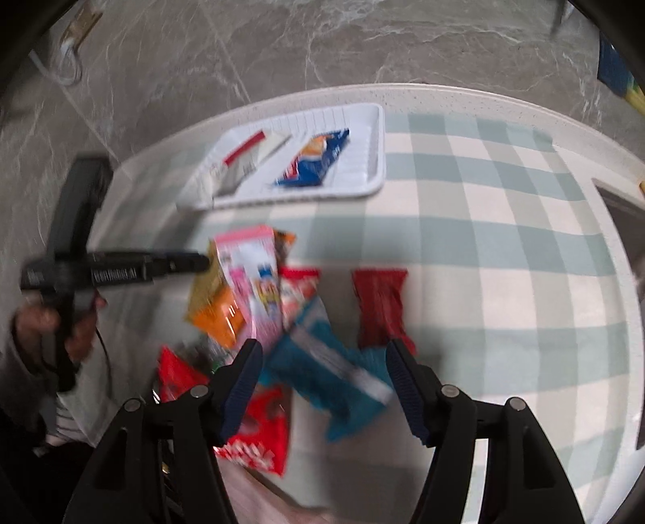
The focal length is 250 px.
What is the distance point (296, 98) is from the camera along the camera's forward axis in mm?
318

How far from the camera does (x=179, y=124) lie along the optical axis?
1.249ft

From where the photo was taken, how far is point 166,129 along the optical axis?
391 mm

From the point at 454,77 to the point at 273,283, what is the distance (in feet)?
1.24

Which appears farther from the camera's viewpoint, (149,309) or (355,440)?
(149,309)

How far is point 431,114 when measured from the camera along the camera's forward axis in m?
0.29

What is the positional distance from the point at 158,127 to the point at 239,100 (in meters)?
0.22

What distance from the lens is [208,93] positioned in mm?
319

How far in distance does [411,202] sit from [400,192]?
1.8 cm

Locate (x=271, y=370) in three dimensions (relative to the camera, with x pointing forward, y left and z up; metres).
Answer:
(0.156, 0.034, -0.073)

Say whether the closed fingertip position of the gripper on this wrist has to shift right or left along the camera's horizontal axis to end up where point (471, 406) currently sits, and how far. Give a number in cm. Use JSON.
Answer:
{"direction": "right", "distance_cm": 4.8}

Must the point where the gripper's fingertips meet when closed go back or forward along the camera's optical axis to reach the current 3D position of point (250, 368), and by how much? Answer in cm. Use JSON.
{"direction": "back", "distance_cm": 3.6}

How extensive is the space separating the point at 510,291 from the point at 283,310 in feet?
0.68

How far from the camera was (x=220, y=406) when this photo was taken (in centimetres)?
6.5

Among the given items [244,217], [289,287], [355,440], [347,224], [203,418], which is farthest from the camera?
[244,217]

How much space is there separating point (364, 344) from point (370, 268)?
0.07 meters

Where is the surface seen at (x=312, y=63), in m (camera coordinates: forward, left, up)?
(0.267, 0.012, 0.300)

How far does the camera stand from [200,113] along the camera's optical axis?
359 millimetres

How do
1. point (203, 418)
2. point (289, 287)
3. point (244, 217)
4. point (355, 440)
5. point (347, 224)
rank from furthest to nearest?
point (244, 217), point (347, 224), point (289, 287), point (355, 440), point (203, 418)

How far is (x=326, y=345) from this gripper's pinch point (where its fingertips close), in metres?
0.03

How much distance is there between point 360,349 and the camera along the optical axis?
0.18m

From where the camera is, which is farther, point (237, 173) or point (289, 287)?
point (237, 173)

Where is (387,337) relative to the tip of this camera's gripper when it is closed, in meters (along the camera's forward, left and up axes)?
(0.044, -0.049, -0.018)

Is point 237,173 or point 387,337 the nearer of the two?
point 387,337

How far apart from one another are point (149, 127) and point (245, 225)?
0.41m

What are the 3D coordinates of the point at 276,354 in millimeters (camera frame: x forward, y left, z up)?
(160, 31, -62)

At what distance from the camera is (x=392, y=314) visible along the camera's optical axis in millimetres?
181
